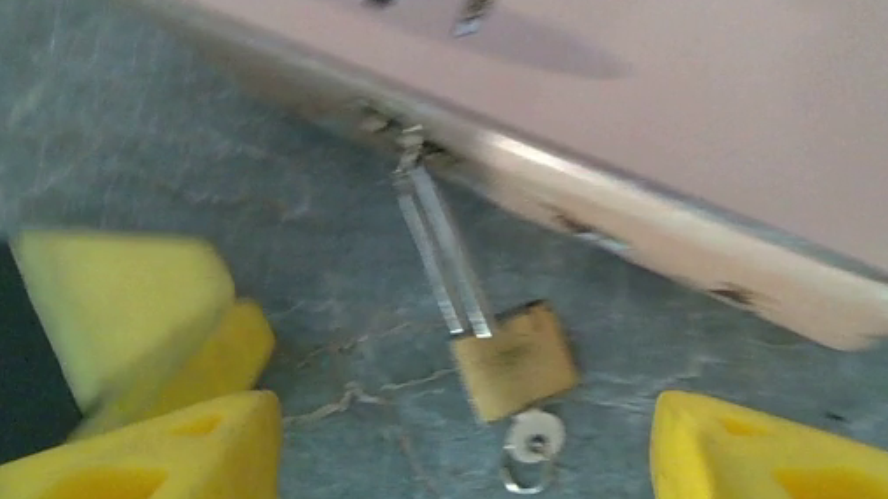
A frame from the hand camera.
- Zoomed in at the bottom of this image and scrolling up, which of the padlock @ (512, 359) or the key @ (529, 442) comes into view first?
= the key
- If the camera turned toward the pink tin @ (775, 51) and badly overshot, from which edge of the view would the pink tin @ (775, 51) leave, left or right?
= left
